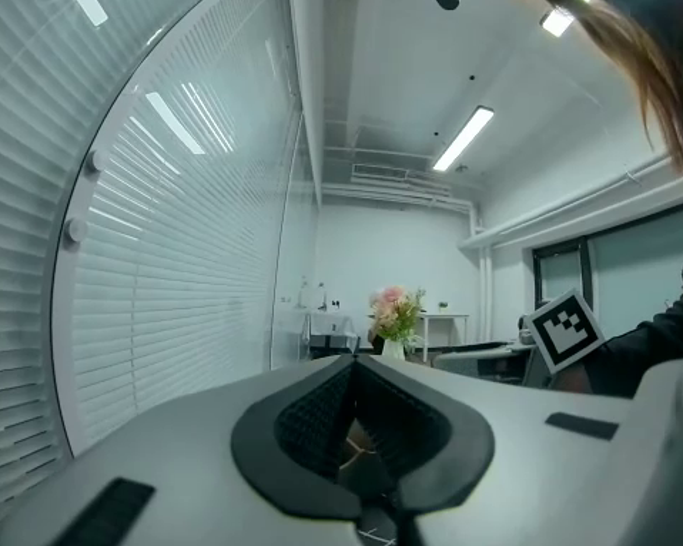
Camera-to-spot at pixel [449, 265] range? (Unit: feet) No need to be exact. Tell me briefly.

I'd estimate 12 ft.

Camera distance of the spot at pixel [397, 244]? (Unit: feet) No need to be exact. Tell me briefly.

The spot at pixel [397, 244] sits about 12 ft away.

Could you estimate how far the spot at pixel [355, 150] is from the camera? (Unit: feet) No need to be exact. Tell me briefly.

It's about 10 ft away.

What distance is the spot at pixel [489, 104] from the camera at? (Unit: feet) No need to be exact. Tell me briefly.

That's 6 ft.

By how much does the camera's distance to the spot at pixel [267, 227] exceed its distance to the spot at pixel [208, 90]? (Unit: feet) No need to be exact. Tell me briefly.

2 ft more distance.

Any idea how far the spot at pixel [449, 265] is from the spot at pixel [397, 244]? (Unit: feet) No need to be exact. Tell me briefly.

Roughly 3 ft in a straight line.

What's the camera depth reading for the spot at pixel [374, 111]? (Unit: feet) No need to be exact. Tell me briefly.

I'd estimate 8 ft.

